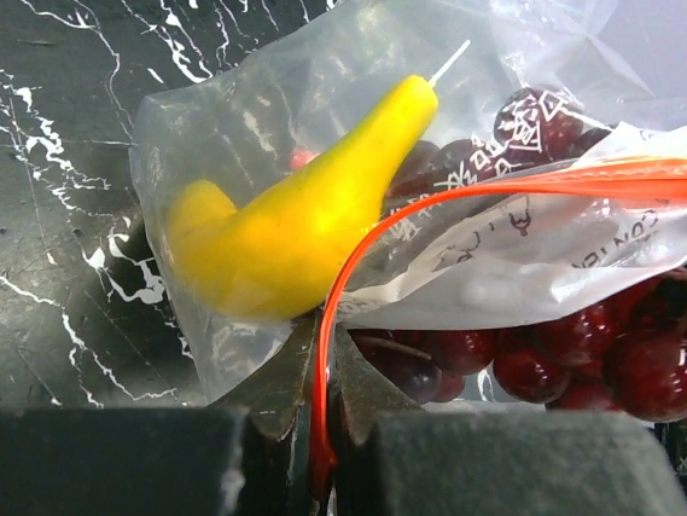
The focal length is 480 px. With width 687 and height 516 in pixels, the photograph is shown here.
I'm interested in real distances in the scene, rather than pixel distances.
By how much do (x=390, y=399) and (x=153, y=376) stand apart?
0.587 feet

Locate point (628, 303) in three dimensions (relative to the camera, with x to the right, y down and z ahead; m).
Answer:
(0.067, 0.011, 0.112)

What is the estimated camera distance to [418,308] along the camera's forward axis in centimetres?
11.5

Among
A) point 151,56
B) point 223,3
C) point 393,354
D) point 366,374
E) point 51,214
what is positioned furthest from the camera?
point 223,3

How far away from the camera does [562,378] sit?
123 millimetres

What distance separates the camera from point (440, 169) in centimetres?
11.7

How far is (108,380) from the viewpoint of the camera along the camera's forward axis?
21.3 cm

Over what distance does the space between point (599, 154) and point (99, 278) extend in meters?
0.21

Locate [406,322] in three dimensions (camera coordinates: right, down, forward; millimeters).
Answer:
(15, 16, 117)

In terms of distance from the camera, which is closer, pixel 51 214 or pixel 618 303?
pixel 618 303

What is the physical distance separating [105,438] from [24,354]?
0.20 meters

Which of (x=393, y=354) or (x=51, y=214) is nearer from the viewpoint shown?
(x=393, y=354)

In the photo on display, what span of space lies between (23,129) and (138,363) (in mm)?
119

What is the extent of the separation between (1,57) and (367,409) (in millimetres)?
236

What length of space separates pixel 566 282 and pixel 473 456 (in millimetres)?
83

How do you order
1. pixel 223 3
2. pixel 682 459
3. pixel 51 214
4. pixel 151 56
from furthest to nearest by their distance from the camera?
pixel 682 459 → pixel 223 3 → pixel 151 56 → pixel 51 214

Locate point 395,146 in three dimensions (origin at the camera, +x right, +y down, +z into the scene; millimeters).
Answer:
(13, -27, 118)

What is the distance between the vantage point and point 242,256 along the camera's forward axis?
0.404 ft

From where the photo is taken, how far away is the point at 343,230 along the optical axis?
0.12 m

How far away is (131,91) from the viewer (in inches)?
9.68

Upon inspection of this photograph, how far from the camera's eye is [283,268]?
11.8 centimetres

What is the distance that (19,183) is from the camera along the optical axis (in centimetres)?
20.4

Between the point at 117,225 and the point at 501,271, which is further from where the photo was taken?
the point at 117,225
